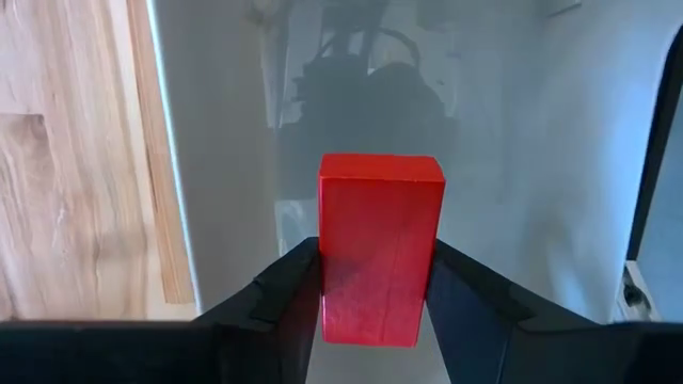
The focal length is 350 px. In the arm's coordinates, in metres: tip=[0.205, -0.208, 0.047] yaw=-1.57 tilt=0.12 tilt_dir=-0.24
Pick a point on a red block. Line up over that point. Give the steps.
Red block: pixel (382, 240)
Going straight down, the gripper lands at: (375, 255)
Offset right in the picture ~ 0.000 m
Offset up in the picture ~ 0.011 m
Picture right, in the arm's axes = (cos(yaw), sin(yaw)) = (cos(-1.57), sin(-1.57)) = (0.001, -1.000)
Picture up, in the arm's axes = (-sin(yaw), cos(yaw)) = (1.000, 0.001)
Move = offset right * picture right + offset up * picture up = 0.000 * (0.001, -1.000) + 0.011 * (1.000, 0.001) = (0.011, 0.000) m
Goal = tip + move = (0.205, -0.208) + (0.011, 0.000) = (0.216, -0.208) m
Length of the move = sqrt(0.011**2 + 0.000**2) = 0.011 m
Lined up before moving (within 0.02 m)? 0.011 < 0.02, so yes
